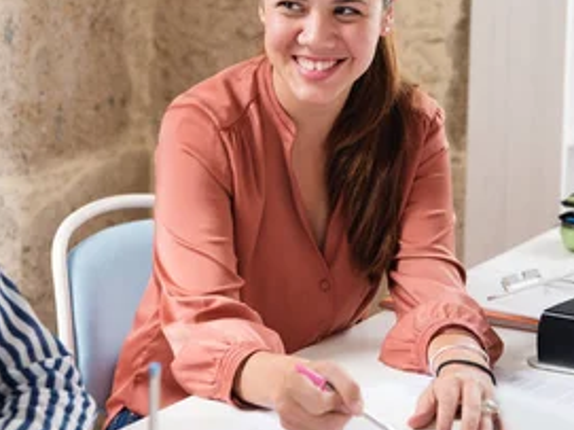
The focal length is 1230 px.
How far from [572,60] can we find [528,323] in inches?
51.1

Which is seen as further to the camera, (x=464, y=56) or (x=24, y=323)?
(x=464, y=56)

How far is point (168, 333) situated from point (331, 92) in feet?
1.40

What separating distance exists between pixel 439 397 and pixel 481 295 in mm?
627

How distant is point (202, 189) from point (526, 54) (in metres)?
1.34

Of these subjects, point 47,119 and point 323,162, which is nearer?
point 323,162

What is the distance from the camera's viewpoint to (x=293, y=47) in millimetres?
1752

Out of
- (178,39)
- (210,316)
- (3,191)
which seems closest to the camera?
(210,316)

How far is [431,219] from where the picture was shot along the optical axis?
1.88 m

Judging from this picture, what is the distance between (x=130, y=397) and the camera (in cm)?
176

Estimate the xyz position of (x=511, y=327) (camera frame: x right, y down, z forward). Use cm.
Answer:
(34, 17, 189)

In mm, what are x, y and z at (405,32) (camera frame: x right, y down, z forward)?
(284, -436, 2925)

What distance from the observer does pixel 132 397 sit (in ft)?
5.77

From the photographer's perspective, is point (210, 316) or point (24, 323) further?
point (210, 316)

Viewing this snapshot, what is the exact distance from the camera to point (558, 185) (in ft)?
9.31

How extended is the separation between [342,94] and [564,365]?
1.66 feet

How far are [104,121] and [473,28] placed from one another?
0.92 m

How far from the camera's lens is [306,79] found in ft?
5.74

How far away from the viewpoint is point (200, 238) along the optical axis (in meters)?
1.66

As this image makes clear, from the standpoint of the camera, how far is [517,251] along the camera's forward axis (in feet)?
7.84

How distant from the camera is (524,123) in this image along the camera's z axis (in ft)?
9.32

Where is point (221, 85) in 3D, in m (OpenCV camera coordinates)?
(-0.10, -0.19, 1.82)

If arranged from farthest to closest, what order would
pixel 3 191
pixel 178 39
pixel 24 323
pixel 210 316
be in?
pixel 178 39
pixel 3 191
pixel 210 316
pixel 24 323
